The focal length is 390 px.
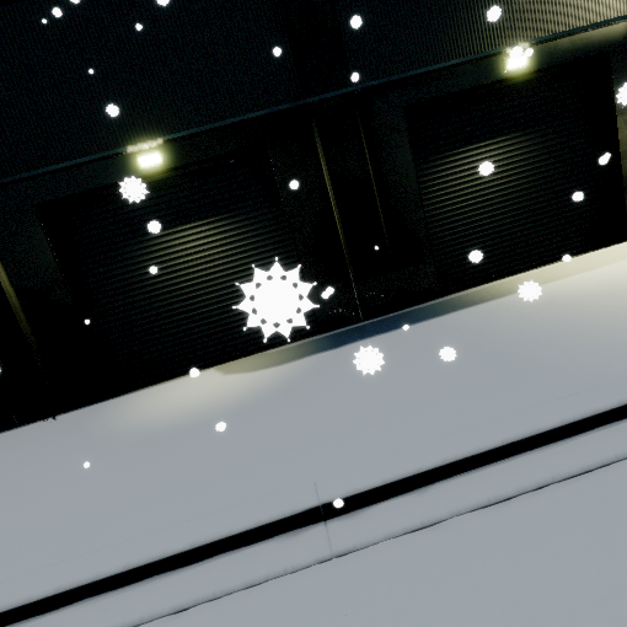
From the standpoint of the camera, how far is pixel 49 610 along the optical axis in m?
3.75

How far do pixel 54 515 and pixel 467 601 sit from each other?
4805mm

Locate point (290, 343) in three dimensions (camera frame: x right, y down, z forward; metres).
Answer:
(-0.55, 0.71, 9.50)

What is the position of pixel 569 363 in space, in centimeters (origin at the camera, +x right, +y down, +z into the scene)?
(326, 63, 507)

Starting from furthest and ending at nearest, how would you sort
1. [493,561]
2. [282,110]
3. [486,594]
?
[282,110] → [493,561] → [486,594]

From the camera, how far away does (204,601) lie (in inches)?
137

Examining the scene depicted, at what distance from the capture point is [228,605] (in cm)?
341

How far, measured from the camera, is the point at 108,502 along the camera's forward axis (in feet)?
16.0

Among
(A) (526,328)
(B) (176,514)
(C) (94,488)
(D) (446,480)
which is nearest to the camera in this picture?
(D) (446,480)

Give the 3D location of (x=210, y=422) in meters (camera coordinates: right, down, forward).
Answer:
(-1.63, 1.71, 6.26)

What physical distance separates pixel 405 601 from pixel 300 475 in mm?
1625

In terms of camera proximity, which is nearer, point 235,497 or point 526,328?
point 235,497

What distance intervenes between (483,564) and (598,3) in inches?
449

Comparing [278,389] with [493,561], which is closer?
[493,561]

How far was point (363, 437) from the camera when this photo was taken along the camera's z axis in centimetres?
475

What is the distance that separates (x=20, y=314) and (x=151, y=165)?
4179 mm

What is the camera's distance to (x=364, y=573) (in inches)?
132

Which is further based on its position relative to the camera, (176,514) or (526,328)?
(526,328)

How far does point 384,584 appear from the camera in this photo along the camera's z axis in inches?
126

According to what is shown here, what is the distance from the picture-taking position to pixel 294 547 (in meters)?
3.72

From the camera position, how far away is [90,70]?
7.49 m

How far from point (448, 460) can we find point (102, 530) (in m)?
3.81

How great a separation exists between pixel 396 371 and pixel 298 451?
214 cm
